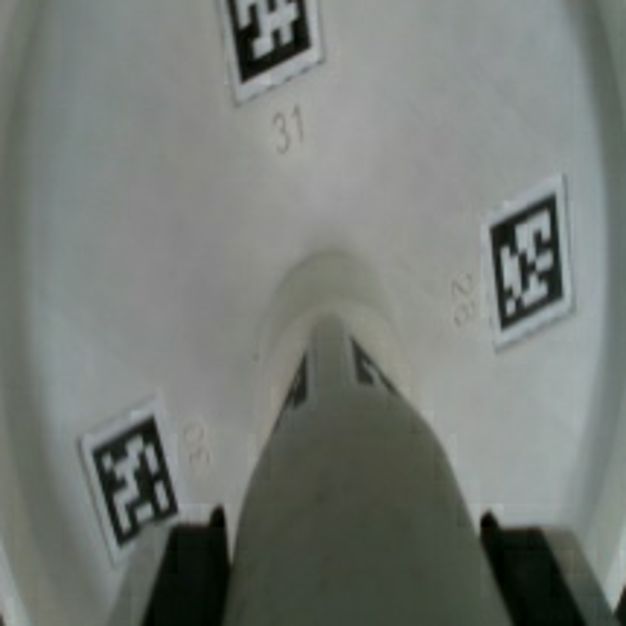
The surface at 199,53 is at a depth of 121mm.
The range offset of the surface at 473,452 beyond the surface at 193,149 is 22mm.
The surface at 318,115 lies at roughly 125mm from the camera.
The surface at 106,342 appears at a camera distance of 134mm.
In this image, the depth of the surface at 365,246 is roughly 133mm.
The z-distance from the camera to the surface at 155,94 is 122mm.
